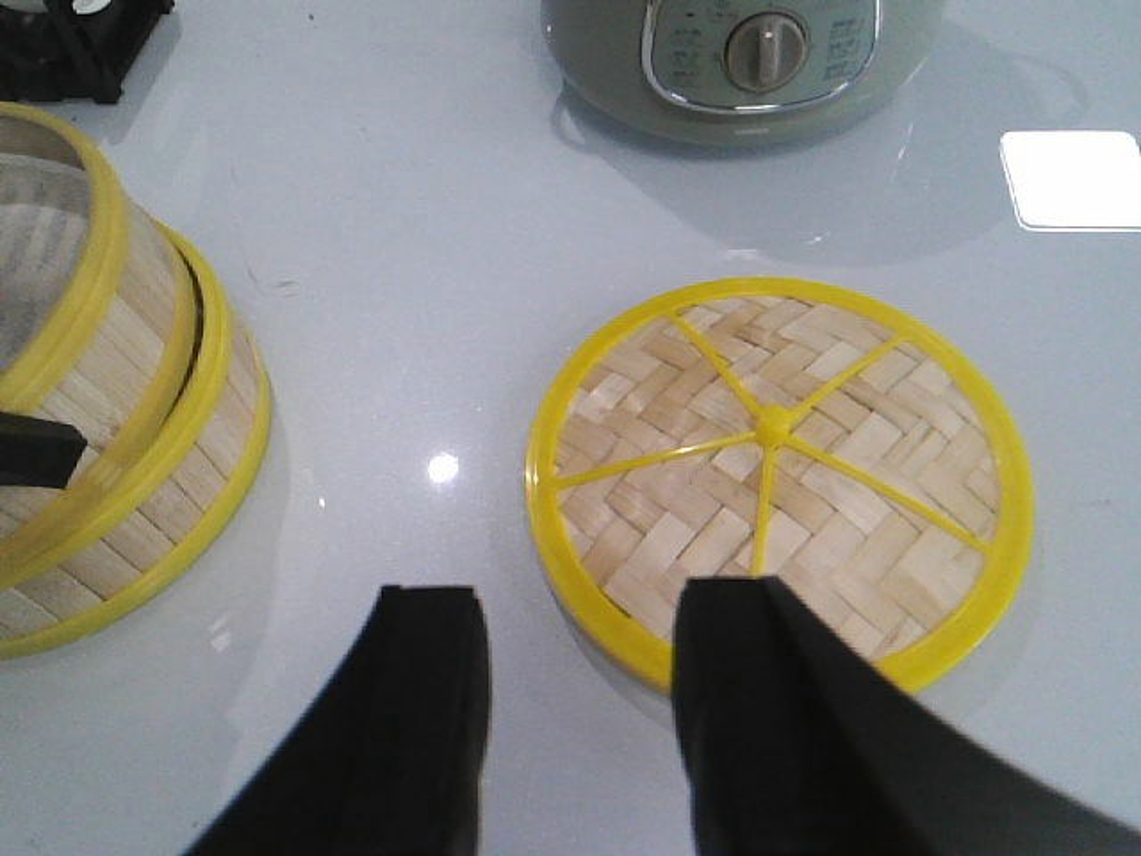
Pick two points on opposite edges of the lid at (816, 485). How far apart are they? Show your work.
Actual span ≈ 21.9 cm
Opposite edges: (525, 485), (1031, 485)
Apparent span = 1031 - 525 = 506 px
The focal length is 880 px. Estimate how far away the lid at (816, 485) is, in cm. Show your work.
Distance from the camera = focal length × actual span / apparent span = 880 × 21.9 / 506 = 38.1 cm
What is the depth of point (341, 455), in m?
0.438
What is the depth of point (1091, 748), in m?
0.339
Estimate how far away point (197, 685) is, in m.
0.377
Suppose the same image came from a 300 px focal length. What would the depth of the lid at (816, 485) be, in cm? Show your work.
Distance from the camera = focal length × actual span / apparent span = 300 × 21.9 / 506 = 13.0 cm
